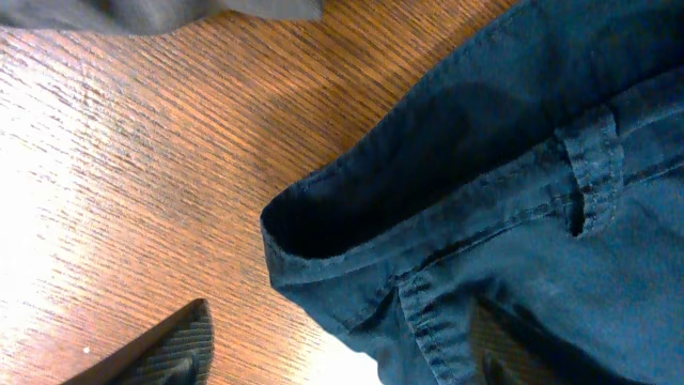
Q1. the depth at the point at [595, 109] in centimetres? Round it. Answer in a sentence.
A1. The point at [595, 109] lies at roughly 10 cm from the camera.

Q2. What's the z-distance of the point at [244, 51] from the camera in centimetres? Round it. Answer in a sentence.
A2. By my estimate, the point at [244, 51] is 9 cm from the camera.

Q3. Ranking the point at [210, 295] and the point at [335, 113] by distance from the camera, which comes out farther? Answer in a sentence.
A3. Measured from the camera, the farther of the point at [210, 295] and the point at [335, 113] is the point at [210, 295].

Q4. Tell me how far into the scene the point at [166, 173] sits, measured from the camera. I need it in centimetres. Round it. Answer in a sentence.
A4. The point at [166, 173] appears at a camera distance of 10 cm.

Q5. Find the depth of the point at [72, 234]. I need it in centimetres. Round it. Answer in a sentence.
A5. The range from the camera to the point at [72, 234] is 11 cm.

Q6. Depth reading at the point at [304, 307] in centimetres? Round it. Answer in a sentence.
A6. The depth of the point at [304, 307] is 11 cm.

